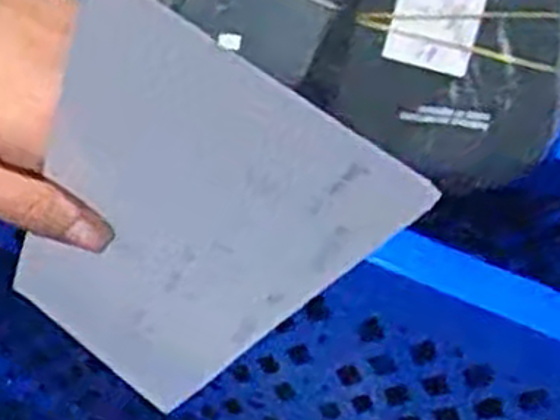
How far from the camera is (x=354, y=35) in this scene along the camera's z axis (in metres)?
0.365

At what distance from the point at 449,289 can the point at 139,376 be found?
0.167 meters

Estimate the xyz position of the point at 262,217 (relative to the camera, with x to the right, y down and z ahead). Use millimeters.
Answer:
(-5, 2, 302)

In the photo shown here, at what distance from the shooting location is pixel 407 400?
0.467 m

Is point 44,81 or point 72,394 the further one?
point 72,394

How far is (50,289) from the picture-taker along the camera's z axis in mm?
473

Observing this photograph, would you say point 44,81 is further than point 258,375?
No

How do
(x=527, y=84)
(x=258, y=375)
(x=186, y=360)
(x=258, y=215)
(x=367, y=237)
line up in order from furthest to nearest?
1. (x=258, y=375)
2. (x=186, y=360)
3. (x=527, y=84)
4. (x=258, y=215)
5. (x=367, y=237)

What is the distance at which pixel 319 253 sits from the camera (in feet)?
0.992

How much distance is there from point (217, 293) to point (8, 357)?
0.926ft

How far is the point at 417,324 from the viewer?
407mm

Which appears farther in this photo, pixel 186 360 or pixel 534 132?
pixel 186 360

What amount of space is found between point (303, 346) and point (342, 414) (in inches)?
2.44

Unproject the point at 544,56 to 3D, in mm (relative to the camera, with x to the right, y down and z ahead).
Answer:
(88, -52, 361)

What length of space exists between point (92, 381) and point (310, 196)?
37.0 cm

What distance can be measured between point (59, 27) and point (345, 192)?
16.5 centimetres

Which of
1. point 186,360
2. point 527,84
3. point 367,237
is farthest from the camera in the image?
point 186,360

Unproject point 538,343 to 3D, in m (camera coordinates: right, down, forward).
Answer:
(0.092, 0.048, 0.389)

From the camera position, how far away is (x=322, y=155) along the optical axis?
9.91 inches

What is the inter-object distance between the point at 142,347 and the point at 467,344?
0.451 feet

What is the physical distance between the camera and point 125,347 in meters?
0.469

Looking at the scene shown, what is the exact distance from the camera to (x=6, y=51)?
1.200ft

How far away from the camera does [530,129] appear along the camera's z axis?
379mm
